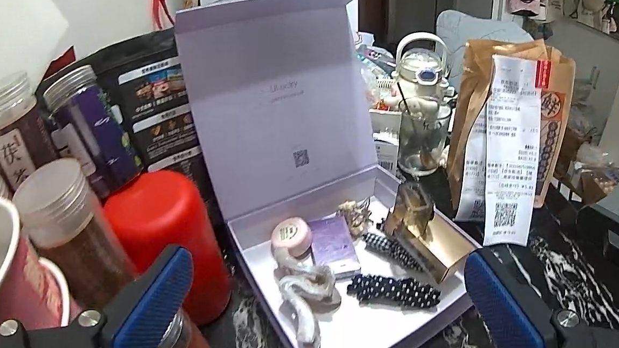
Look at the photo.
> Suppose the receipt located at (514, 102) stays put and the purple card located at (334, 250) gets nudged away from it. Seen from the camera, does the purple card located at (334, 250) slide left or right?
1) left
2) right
1
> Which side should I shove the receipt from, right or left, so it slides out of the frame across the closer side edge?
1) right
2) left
2
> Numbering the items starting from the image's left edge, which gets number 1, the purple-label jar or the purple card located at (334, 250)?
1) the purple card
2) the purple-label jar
2
